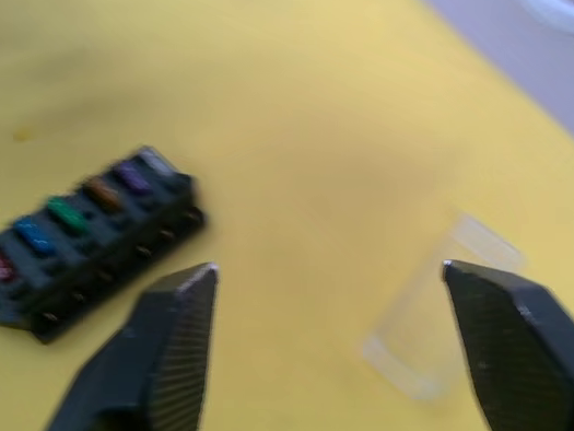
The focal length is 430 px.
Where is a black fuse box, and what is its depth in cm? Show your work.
Location: (70, 253)
Endpoints: (57, 196), (115, 290)
Apparent size = √((115 - 57)² + (290 - 196)²) = 110 px
Physical size ≈ 5.0 cm
Depth = focal length × physical size / apparent size = 430 × 5.0 / 110 = 19.5 cm
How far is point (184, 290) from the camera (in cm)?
7.7
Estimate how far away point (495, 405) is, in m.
0.080
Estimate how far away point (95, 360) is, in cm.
6.5
